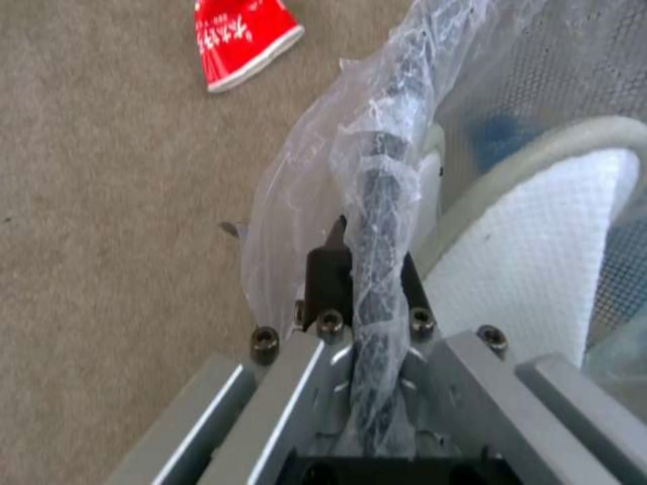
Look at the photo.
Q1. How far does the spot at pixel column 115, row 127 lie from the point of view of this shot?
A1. approx. 426 millimeters

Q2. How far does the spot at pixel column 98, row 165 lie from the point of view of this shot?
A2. approx. 411 millimeters

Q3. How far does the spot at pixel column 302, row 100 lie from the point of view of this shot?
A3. approx. 480 millimeters

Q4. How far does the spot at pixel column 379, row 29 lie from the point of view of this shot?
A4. approx. 536 millimeters

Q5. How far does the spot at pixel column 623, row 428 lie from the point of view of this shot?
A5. approx. 65 millimeters

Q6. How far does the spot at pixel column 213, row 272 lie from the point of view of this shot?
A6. approx. 404 millimeters

